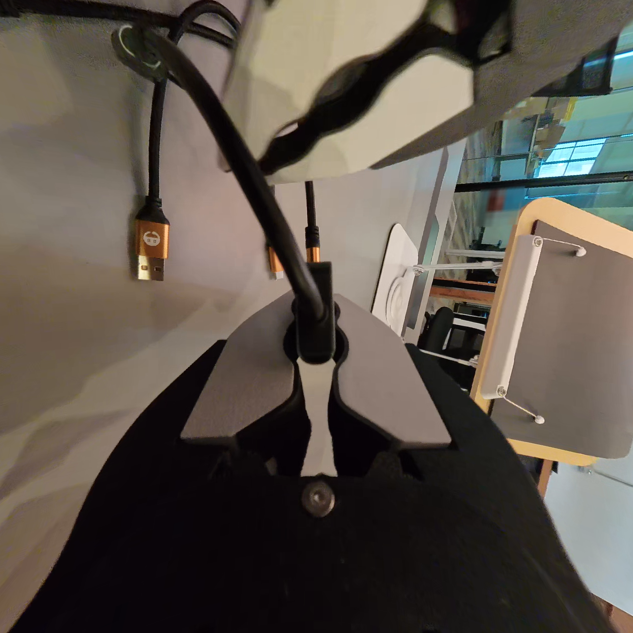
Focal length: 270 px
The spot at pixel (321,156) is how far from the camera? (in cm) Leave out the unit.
10.5

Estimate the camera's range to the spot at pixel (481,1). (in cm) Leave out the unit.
7.7

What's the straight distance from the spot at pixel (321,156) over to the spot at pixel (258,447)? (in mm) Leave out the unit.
105

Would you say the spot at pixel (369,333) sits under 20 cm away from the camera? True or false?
True.

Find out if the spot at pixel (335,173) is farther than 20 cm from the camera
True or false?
False.

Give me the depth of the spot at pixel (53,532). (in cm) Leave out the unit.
13.1

